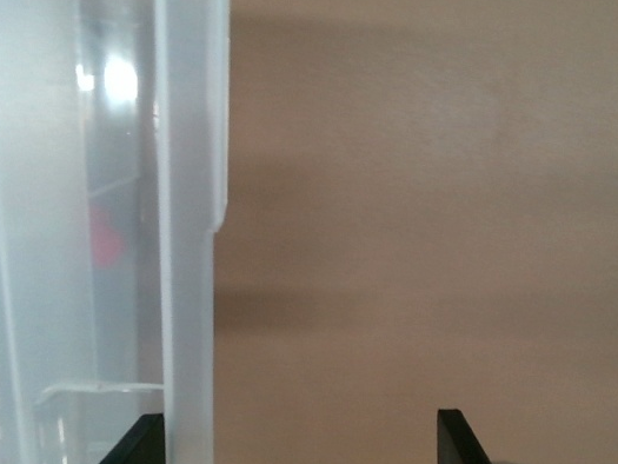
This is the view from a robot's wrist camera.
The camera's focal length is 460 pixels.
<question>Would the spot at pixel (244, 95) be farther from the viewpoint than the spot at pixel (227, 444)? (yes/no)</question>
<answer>No.</answer>
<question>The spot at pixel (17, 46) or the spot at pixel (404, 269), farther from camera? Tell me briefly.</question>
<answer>My answer is the spot at pixel (404, 269).</answer>
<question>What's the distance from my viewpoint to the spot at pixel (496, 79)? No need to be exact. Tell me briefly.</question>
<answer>I'd estimate 28 centimeters.</answer>
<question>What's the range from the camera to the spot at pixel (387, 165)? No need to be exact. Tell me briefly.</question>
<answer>Roughly 29 centimeters from the viewpoint.</answer>
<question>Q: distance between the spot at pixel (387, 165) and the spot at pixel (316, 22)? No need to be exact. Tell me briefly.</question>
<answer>Roughly 10 centimeters.</answer>
